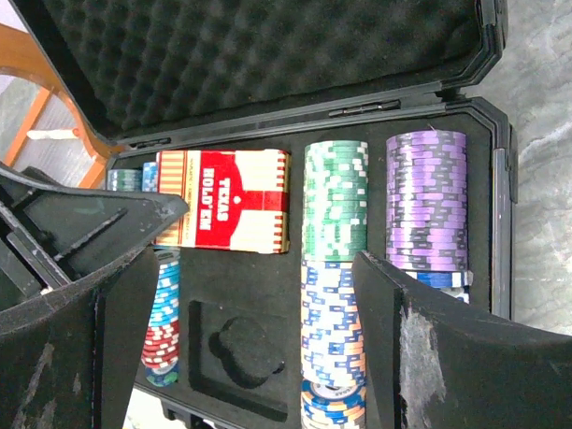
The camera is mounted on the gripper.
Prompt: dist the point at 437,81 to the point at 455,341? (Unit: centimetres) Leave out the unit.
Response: 16.9

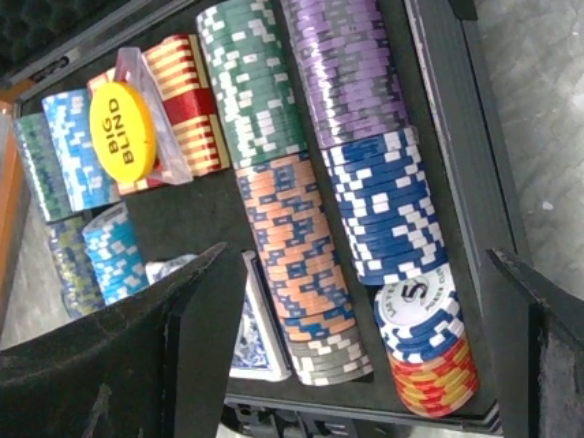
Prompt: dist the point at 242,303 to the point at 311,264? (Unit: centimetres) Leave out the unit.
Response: 10.1

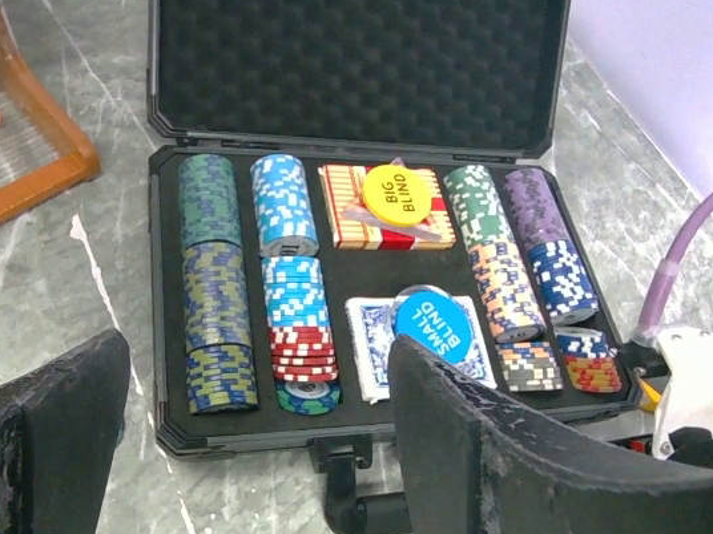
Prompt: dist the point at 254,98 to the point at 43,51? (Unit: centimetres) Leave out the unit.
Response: 19.7

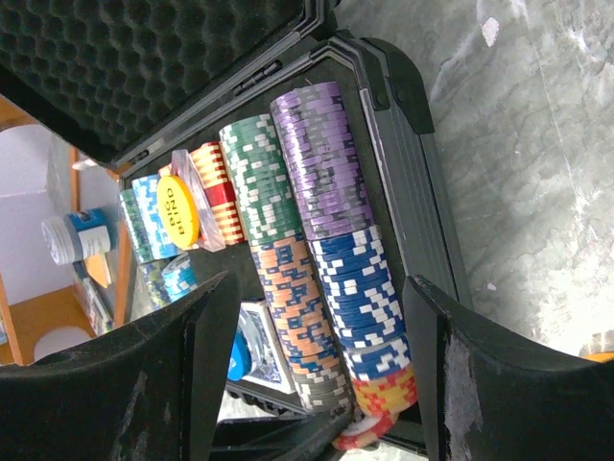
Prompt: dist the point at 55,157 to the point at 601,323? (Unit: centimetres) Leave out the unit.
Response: 85.8

